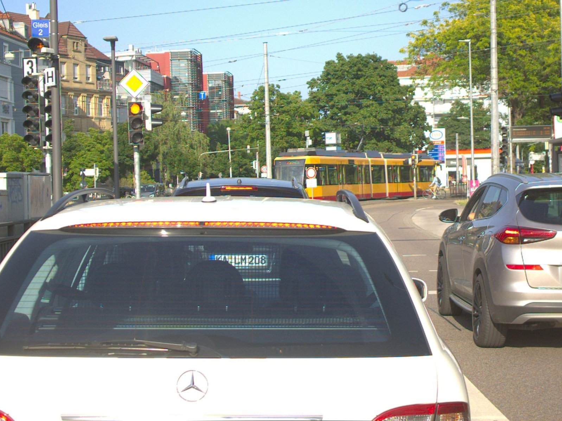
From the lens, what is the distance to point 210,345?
338cm

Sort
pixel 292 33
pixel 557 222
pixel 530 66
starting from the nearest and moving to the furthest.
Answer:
pixel 557 222 < pixel 292 33 < pixel 530 66

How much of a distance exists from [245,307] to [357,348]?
0.44 meters

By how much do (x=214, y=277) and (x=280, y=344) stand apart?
0.31m

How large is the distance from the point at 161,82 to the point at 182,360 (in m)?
19.6

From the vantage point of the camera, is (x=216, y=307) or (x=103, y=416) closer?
(x=103, y=416)

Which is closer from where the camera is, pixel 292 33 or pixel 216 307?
pixel 216 307

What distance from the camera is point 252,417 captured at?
130 inches

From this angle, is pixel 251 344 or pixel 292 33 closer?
pixel 251 344

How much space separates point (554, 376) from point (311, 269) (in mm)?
6477

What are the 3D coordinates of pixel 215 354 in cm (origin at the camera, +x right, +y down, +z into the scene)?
(-18, 40, 334)

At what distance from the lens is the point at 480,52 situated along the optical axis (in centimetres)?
6908

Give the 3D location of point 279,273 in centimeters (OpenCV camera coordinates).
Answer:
(0, 18, 344)

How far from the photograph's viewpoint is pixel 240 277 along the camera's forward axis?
3.43 meters

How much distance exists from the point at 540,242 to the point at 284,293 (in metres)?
7.21

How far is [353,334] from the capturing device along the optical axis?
3.54 metres

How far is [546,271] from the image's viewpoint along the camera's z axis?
1045 cm

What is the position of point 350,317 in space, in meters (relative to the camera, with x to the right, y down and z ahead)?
(0.21, 0.33, 3.71)

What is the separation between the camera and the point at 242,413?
10.8 feet

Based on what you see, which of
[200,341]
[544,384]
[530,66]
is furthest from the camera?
[530,66]

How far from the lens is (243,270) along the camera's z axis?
3.72 metres

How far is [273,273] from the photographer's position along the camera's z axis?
3.52 m

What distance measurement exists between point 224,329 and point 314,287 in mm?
331
